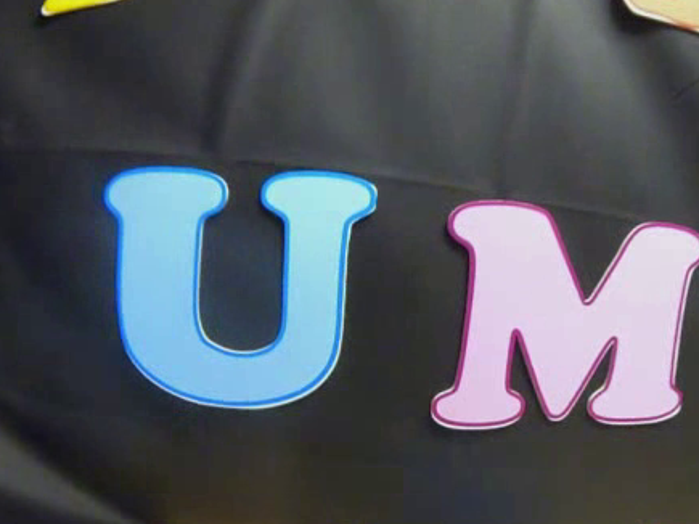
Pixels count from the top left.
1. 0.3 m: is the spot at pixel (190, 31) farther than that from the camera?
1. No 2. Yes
2
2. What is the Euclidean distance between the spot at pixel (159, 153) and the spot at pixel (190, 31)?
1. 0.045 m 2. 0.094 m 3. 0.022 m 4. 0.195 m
4
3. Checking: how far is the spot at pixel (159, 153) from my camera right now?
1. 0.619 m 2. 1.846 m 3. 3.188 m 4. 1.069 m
1
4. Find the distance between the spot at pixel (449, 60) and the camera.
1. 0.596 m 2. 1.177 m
1
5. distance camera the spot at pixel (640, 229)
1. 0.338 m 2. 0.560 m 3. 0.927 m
2
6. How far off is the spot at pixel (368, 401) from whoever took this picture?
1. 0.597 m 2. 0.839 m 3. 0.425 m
1
